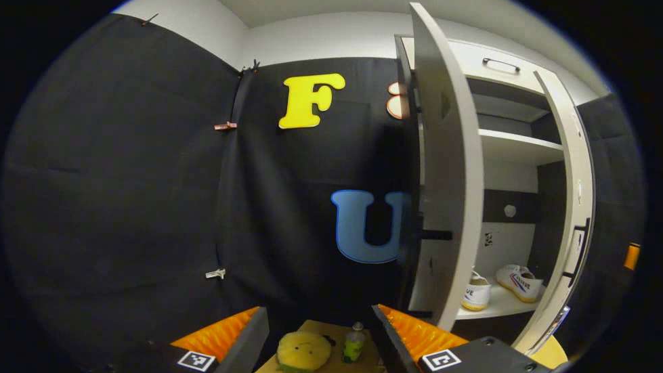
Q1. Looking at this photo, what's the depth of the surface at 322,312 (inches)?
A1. The camera is 33.3 inches from the surface at 322,312.

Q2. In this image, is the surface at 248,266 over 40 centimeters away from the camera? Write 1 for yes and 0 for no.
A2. 1

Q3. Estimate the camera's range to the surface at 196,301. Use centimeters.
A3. About 62.1 centimeters.

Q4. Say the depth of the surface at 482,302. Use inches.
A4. 13.3 inches or so.

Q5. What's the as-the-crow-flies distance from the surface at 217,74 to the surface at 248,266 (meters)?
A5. They're about 1.046 meters apart.

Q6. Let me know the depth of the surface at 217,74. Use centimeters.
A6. About 80.7 centimeters.

